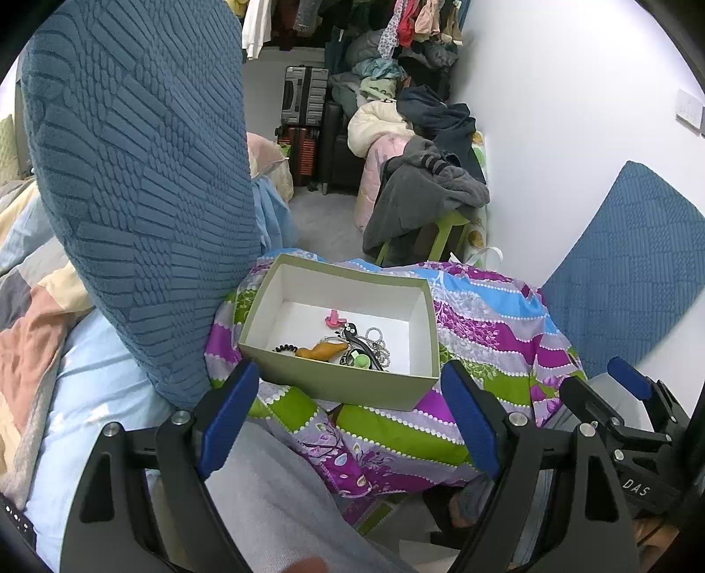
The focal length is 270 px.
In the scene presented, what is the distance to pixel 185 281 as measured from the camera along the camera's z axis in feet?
0.81

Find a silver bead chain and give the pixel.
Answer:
(380, 343)

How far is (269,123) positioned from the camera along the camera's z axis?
187.8 cm

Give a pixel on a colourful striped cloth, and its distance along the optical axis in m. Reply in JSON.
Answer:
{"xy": [485, 325], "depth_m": 0.516}

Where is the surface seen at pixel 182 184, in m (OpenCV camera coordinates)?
(-0.173, -0.106, 0.224)

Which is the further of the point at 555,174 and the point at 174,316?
the point at 555,174

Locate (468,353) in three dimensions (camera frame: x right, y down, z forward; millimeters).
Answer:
(216, 123, 459)

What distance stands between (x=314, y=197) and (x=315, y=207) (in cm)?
13.7

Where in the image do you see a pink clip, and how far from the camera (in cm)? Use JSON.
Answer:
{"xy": [333, 318], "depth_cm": 45.7}

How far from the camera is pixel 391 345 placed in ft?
1.47

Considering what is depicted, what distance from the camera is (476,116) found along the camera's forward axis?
1.06 m

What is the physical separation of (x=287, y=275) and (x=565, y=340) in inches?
25.38

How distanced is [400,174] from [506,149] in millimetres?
472

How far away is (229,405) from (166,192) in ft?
0.72

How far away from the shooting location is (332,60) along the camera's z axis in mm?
1421

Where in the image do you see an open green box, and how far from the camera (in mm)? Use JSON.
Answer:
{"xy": [352, 387], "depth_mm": 319}

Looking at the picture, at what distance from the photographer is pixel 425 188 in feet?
2.78

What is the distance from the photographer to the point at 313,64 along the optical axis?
5.037ft

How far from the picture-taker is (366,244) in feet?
3.89

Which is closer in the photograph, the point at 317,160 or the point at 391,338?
the point at 391,338

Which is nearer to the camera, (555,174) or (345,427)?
(345,427)
